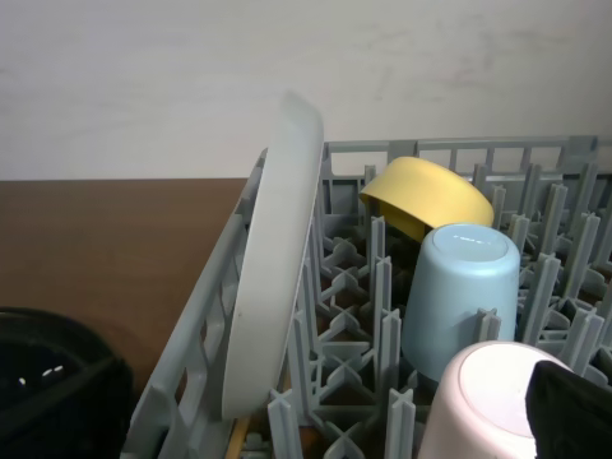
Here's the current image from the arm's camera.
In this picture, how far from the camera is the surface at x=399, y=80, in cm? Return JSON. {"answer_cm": 55.5}
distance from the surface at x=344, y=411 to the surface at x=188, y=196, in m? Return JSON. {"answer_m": 0.431}
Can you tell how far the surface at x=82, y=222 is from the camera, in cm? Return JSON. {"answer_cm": 56.5}
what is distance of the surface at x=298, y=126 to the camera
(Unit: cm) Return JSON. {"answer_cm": 19.0}
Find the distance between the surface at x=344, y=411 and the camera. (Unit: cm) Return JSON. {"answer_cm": 26.1}
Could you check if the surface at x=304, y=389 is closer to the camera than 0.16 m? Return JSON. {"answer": false}
